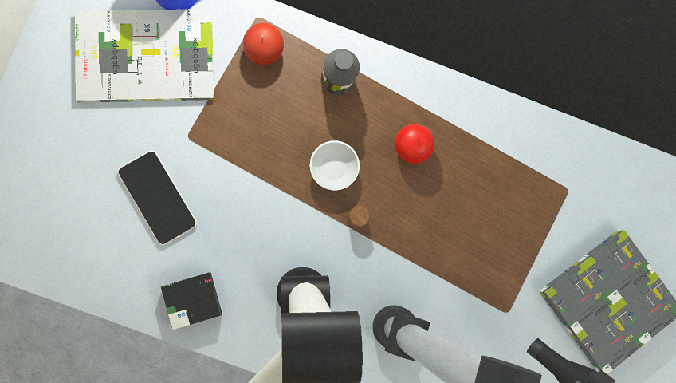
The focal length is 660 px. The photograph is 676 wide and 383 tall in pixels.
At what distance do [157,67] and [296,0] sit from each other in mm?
949

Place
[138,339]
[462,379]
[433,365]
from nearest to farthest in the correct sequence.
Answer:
[462,379] → [433,365] → [138,339]

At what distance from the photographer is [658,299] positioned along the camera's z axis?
3.852ft

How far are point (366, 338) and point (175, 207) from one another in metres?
0.404

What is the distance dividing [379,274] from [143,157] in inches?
18.14

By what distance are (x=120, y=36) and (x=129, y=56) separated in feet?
0.127

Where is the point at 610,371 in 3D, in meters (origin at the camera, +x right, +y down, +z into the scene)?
(0.480, 0.317, 1.155)

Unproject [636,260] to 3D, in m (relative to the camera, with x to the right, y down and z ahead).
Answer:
(0.536, 0.124, 1.177)

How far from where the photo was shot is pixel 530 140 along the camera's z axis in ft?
3.964

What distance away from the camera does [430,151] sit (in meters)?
1.138

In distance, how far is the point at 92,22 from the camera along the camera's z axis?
1.143 metres

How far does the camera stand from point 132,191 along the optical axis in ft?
3.706

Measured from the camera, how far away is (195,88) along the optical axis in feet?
3.769

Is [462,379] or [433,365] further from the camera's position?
[433,365]

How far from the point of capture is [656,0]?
131.5cm

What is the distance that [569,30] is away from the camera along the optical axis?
1.568 metres

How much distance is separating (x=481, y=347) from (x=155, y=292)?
0.580m

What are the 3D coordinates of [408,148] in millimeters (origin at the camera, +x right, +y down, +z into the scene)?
(121, -75, 1126)

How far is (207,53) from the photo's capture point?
3.793 feet

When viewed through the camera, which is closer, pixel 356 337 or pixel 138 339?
pixel 356 337

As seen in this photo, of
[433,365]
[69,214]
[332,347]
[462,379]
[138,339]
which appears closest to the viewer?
[332,347]

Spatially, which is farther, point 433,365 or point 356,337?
point 433,365

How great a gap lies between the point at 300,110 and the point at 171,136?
231mm
